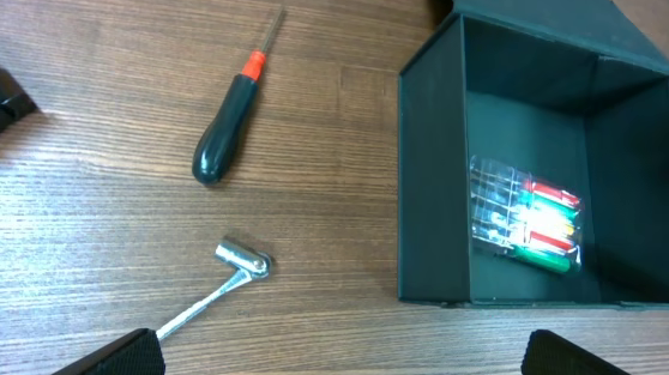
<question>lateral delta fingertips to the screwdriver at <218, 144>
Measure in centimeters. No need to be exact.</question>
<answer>left by 8</answer>
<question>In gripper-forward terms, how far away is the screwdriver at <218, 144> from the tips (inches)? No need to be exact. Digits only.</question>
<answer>6</answer>
